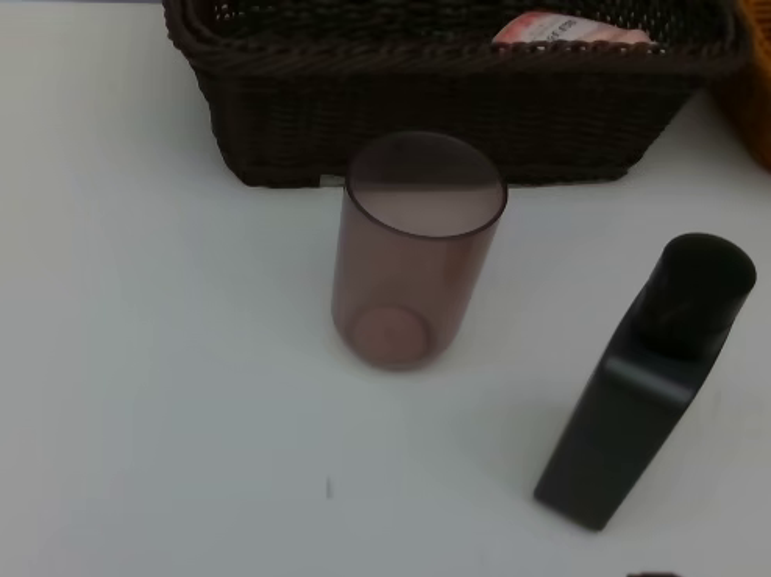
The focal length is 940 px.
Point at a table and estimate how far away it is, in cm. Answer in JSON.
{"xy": [7, 312], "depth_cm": 46.7}
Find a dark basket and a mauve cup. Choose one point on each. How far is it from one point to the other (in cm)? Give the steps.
Dark basket: at (445, 111), depth ≈ 47.5 cm
Mauve cup: at (415, 248), depth ≈ 38.3 cm
Gap across the image ≈ 8.5 cm
Depth gap = 47.5 − 38.3 = 9.2 cm
Straight-line distance = √(gap across the image² + depth gap²) = √(8.5² + 9.2²) = 12.5 cm
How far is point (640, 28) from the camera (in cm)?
54.1
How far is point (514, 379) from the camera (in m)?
0.463
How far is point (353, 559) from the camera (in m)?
0.400
